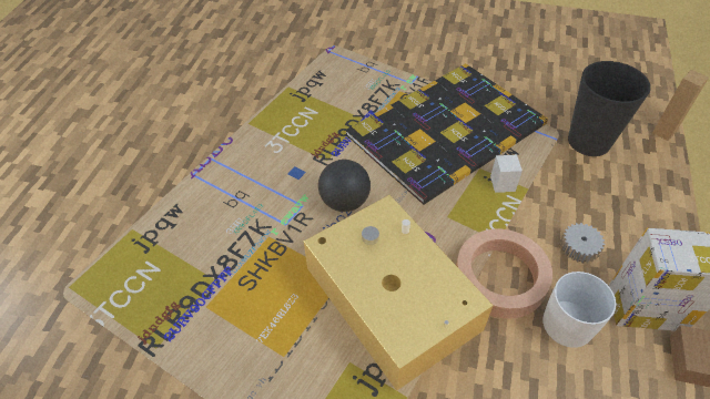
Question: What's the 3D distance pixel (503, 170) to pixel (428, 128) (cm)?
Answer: Around 14.1 centimetres.

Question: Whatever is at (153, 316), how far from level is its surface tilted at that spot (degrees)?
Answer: Around 0°.

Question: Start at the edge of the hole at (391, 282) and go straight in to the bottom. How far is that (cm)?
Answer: Around 2.0 centimetres.

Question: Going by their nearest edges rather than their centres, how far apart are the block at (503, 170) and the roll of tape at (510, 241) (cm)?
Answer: Around 7.8 centimetres.

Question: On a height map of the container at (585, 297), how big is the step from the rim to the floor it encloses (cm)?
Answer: Around 5.7 centimetres.

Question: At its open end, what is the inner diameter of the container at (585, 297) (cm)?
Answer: Around 5.8 centimetres.

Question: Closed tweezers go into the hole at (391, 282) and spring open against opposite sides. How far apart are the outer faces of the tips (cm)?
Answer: Around 2.1 centimetres.

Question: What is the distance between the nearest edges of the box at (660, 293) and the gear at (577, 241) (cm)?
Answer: Around 3.5 centimetres.

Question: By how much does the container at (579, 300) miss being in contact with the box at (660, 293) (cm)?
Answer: Around 2.2 centimetres.

